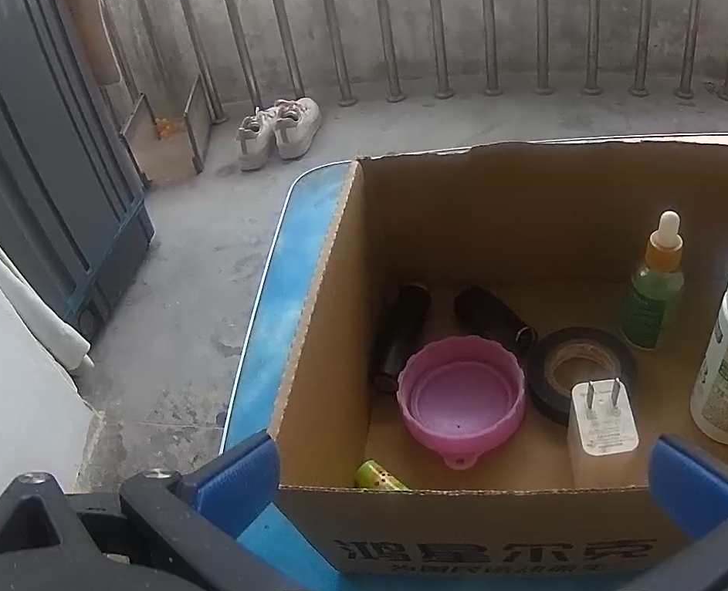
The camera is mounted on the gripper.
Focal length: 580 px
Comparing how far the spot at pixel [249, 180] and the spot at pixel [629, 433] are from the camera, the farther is the spot at pixel [249, 180].
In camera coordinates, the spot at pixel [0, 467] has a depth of 2.4 feet.
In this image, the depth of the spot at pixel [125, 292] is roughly 4.1 feet.
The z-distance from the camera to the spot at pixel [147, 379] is 3.5 feet.
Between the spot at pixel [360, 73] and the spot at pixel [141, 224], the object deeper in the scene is the spot at pixel [360, 73].
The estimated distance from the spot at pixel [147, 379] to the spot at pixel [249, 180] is 2.1 feet.
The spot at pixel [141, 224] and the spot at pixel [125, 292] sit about 0.6 feet from each other.
